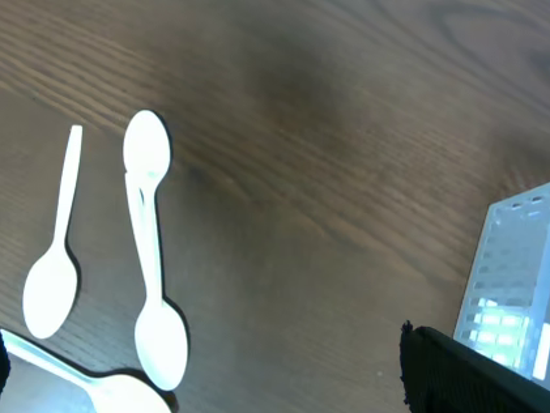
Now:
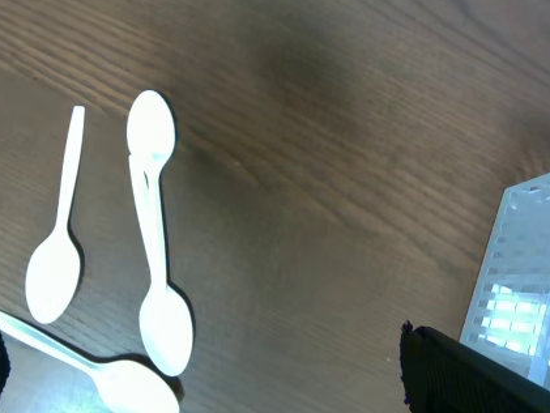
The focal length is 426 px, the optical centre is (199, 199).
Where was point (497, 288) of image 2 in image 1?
[483, 301]
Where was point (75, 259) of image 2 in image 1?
[71, 274]
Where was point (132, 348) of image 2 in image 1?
[128, 362]
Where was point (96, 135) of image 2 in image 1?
[93, 153]
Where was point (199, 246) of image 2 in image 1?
[193, 261]
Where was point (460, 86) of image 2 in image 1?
[444, 107]
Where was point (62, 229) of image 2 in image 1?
[59, 245]
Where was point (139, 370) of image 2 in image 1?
[134, 384]
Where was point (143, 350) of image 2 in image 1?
[138, 365]
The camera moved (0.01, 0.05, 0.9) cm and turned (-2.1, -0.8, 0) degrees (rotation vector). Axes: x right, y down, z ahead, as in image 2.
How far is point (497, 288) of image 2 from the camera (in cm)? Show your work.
In image 1: (483, 301)
Lens distortion: small
With the camera's turn undone = (483, 301) rotated by (2.1, 0.8, 0) degrees = (489, 286)
Disparity in x = 489 - 497 = -8 px, too small to triangulate
Estimated depth ≈ 31.7 cm
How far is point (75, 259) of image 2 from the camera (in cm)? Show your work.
In image 1: (71, 274)
Lens distortion: small
With the camera's turn undone = (71, 274) rotated by (2.1, 0.8, 0) degrees = (78, 258)
Disparity in x = 78 - 75 = 3 px, too small to triangulate
Estimated depth ≈ 32.0 cm
